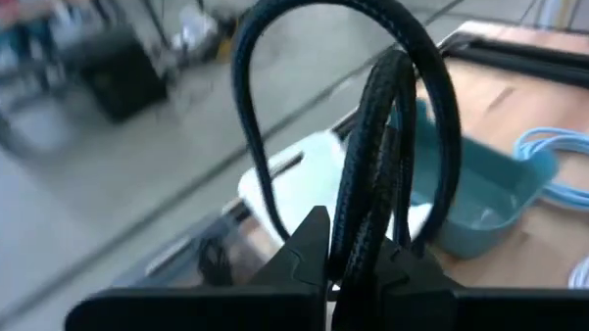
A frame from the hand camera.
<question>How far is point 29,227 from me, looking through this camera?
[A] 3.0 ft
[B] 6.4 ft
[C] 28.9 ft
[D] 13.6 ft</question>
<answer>B</answer>
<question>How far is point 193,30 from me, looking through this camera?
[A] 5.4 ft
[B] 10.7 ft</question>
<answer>B</answer>
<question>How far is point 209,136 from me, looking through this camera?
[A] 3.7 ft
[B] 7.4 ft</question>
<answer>B</answer>
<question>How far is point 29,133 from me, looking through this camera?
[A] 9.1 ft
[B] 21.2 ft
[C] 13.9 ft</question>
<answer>A</answer>
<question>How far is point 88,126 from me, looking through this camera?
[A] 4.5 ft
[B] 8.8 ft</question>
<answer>B</answer>
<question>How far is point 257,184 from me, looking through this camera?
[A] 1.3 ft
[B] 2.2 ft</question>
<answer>A</answer>
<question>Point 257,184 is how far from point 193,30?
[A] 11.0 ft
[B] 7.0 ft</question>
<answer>A</answer>
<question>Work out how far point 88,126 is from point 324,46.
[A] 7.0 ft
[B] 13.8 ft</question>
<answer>A</answer>
